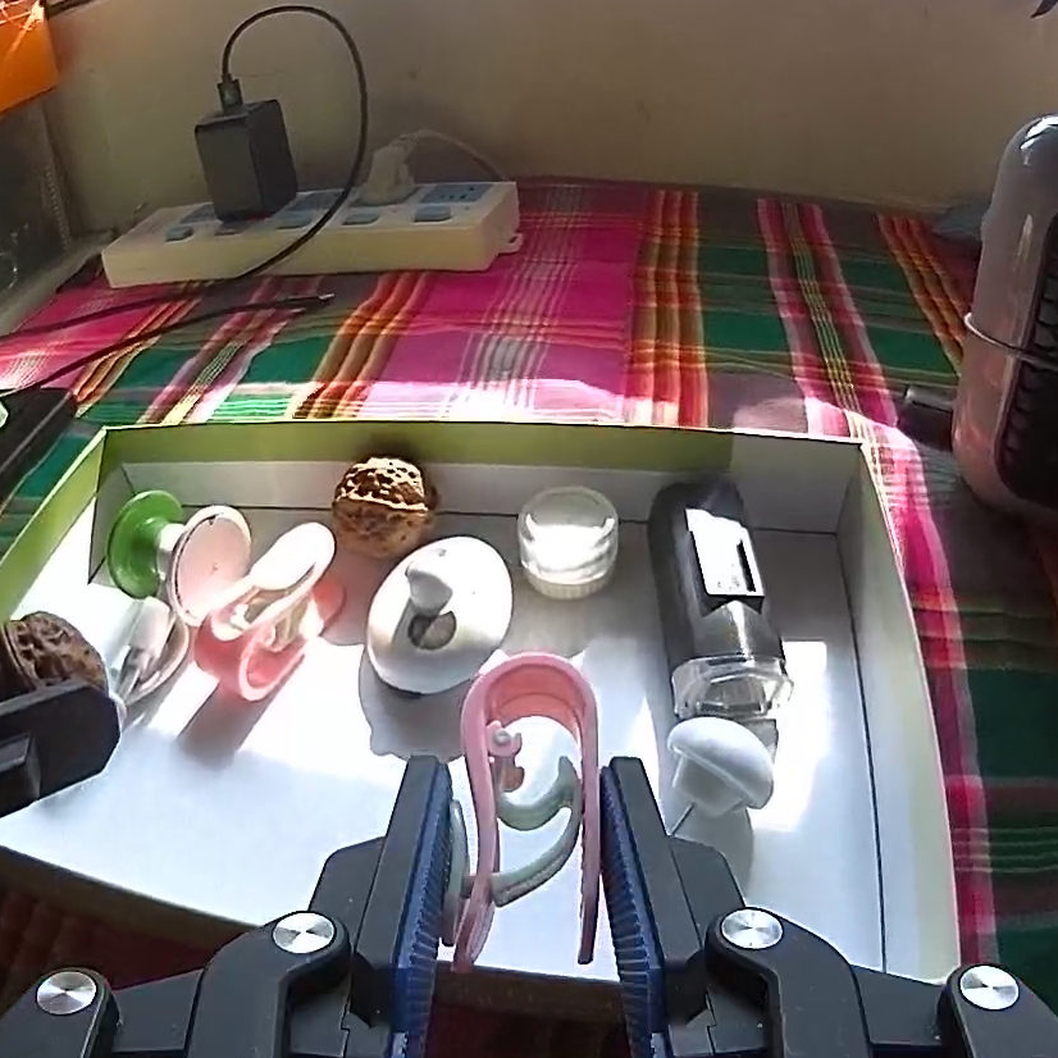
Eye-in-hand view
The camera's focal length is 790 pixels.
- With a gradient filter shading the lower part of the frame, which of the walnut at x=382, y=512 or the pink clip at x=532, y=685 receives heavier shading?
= the pink clip
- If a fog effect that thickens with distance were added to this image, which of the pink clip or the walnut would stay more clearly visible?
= the pink clip
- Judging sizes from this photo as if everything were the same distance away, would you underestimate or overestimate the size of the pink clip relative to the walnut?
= overestimate
